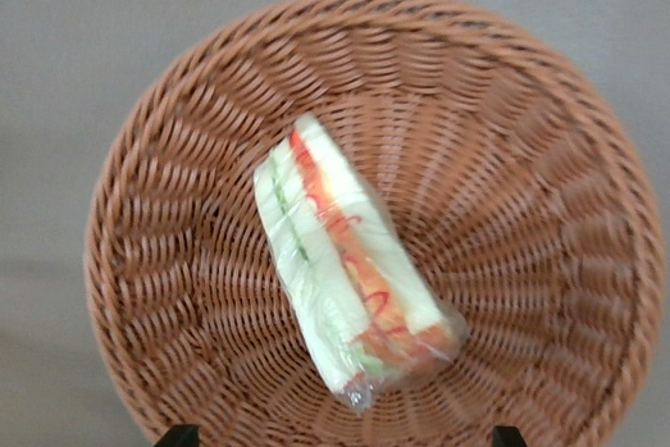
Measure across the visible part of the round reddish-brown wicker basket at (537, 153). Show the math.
Physical size: about 28.7 cm
Edges: (130, 410), (618, 123)
Size in the image = sqrt((618 - 130)^2 + (410 - 123)^2) = 566 px
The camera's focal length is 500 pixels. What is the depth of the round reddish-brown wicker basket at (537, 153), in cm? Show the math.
Distance from the camera = focal length * physical size / size in the image = 500 * 28.7 / 566 = 25.4 cm
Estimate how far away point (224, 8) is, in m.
0.267
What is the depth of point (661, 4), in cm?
25.6
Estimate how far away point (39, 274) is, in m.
0.312
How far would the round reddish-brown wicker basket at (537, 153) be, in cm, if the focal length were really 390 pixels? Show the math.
Distance from the camera = focal length * physical size / size in the image = 390 * 28.7 / 566 = 19.8 cm
